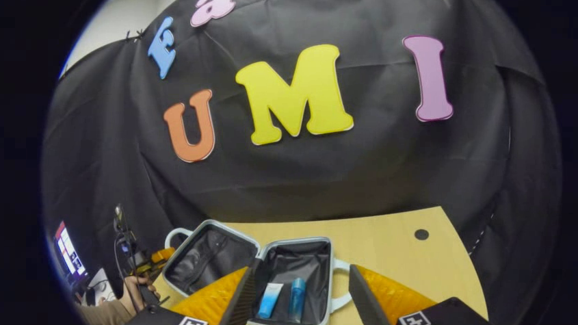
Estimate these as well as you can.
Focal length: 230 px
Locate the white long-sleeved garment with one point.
not in the image
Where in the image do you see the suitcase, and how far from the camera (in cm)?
(299,272), 57.5cm
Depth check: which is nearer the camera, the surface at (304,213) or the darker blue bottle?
darker blue bottle
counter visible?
yes
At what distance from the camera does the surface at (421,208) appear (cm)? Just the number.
74.8
